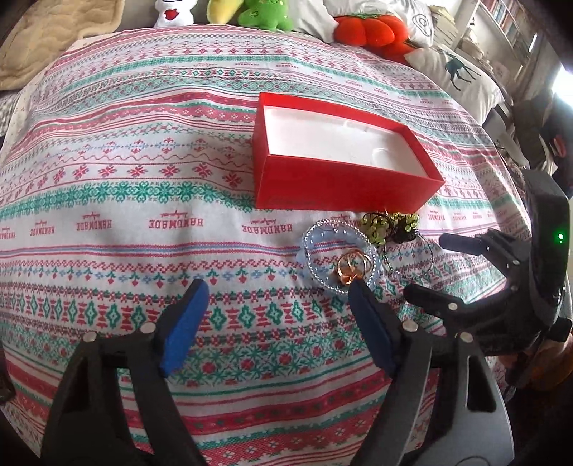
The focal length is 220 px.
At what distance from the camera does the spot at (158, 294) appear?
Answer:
124 mm
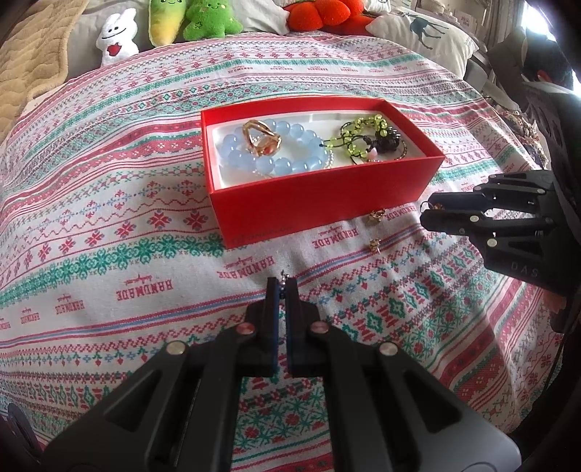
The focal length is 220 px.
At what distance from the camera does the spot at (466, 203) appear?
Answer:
133 mm
